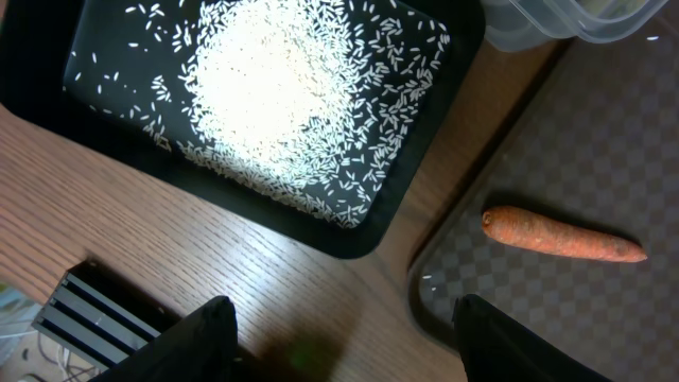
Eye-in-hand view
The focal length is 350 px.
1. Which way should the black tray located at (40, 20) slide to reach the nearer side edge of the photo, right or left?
left
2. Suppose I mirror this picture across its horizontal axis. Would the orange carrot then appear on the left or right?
right
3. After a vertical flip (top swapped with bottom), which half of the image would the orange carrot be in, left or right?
right
